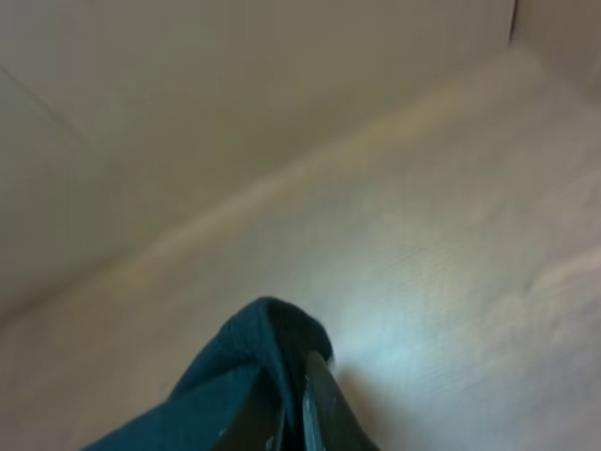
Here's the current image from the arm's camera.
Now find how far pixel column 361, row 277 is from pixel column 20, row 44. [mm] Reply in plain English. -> Pixel column 20, row 44 and pixel column 361, row 277 sit about 501 mm from each other.
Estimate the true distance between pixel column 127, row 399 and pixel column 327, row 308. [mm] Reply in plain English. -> The distance of pixel column 127, row 399 from pixel column 327, row 308 is about 343 mm.
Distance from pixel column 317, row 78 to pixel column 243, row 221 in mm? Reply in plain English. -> The 3D distance between pixel column 243, row 221 and pixel column 317, row 78 comes to 266 mm.
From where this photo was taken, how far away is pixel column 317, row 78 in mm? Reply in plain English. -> The image puts pixel column 317, row 78 at a depth of 609 mm.
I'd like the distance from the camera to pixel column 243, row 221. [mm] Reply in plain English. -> By my estimate, pixel column 243, row 221 is 708 mm from the camera.
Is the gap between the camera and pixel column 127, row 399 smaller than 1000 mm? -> Yes.
